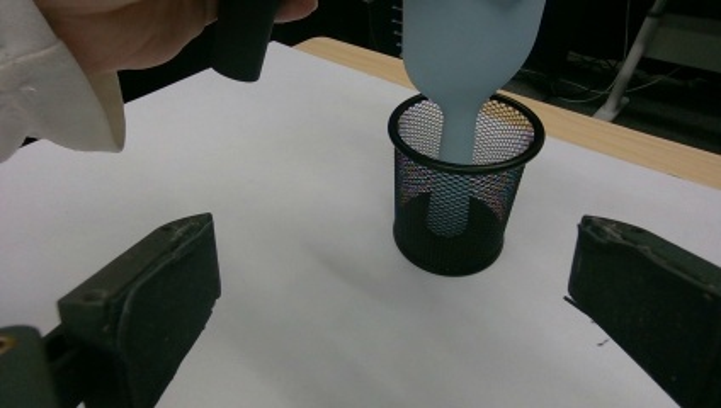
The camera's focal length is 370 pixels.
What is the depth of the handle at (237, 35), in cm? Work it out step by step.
Real size ≈ 2.5 cm
Opposite edges: (216, 31), (268, 42)
Size in pixels = √((268 − 216)² + (42 − 31)²) = 53 px
Depth = focal length × real size ÷ size in pixels = 370 × 2.5 ÷ 53 = 17.5 cm
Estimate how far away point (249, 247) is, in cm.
28.8
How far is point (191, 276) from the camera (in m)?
0.073
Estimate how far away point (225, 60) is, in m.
0.186
